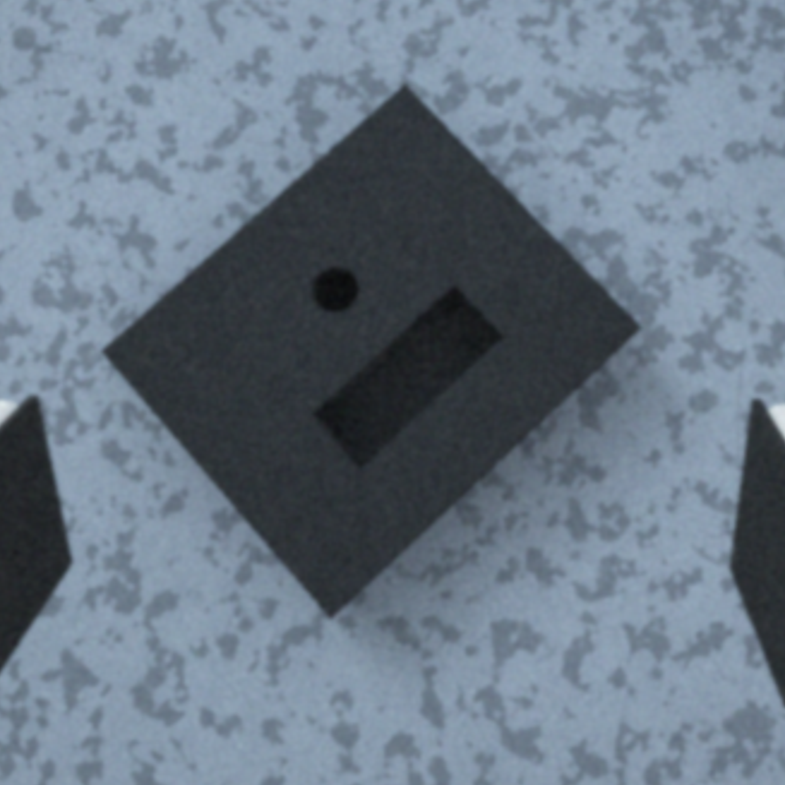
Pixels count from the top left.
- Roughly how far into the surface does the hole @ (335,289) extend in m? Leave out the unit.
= 0.010
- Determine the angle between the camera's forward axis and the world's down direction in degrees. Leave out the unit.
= 7
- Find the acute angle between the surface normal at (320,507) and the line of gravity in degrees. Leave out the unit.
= 0
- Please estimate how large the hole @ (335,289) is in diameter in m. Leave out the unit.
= 0.009
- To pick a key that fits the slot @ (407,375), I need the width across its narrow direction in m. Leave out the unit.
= 0.013
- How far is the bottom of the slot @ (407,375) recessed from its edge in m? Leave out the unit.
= 0.008
